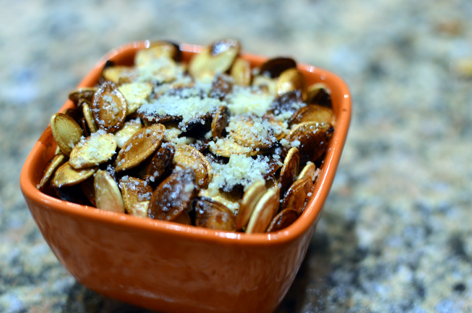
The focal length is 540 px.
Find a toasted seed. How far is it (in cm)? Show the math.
Location: (173, 195)
Endpoints: (153, 218), (193, 173)
Apparent size = sqrt((193 - 153)^2 + (218 - 173)^2) = 60 px
True size: about 1.9 cm
Distance = focal length * true size / apparent size = 540 * 1.9 / 60 = 17.1 cm
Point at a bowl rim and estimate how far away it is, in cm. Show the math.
Location: (196, 231)
Endpoints: (20, 185), (337, 166)
Apparent size = sqrt((337 - 20)^2 + (185 - 166)^2) = 318 px
True size: about 9.8 cm
Distance = focal length * true size / apparent size = 540 * 9.8 / 318 = 16.6 cm
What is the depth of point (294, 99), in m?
0.21
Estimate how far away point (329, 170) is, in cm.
18.5
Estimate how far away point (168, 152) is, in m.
0.18
